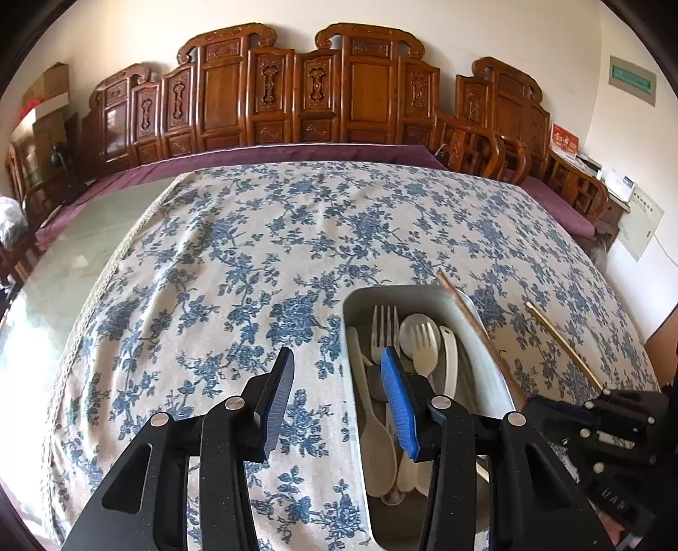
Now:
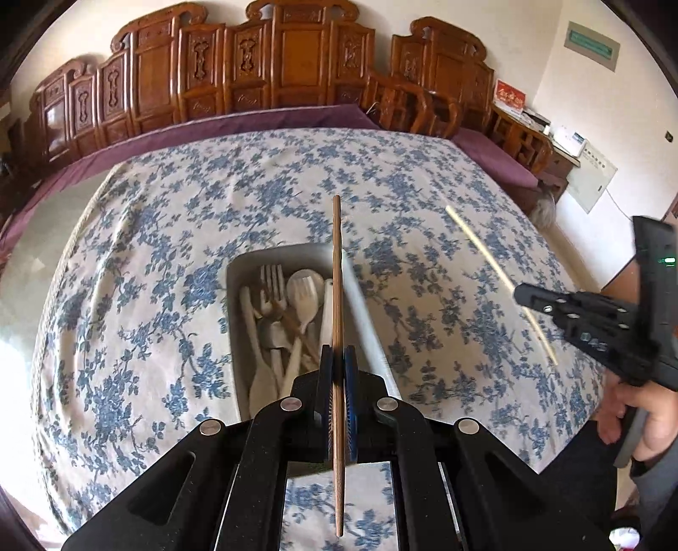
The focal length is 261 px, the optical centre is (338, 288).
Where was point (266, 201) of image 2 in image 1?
[362, 233]
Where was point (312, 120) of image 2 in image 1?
[385, 157]
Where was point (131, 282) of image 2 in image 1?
[199, 301]
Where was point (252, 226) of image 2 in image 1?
[350, 258]
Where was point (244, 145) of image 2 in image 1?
[327, 173]
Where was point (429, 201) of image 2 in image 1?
[518, 249]
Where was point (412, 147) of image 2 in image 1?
[491, 192]
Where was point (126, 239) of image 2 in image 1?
[195, 251]
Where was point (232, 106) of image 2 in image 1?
[301, 136]
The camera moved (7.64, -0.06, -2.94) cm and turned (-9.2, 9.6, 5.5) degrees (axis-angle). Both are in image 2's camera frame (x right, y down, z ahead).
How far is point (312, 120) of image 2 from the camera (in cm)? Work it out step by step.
Match in image 1: (385, 157)
Lens distortion: too large to triangulate
Depth by eye ≈ 88.7 cm
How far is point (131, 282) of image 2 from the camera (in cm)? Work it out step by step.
Match in image 1: (199, 301)
Lens distortion: too large to triangulate
Depth by eye ≈ 27.0 cm
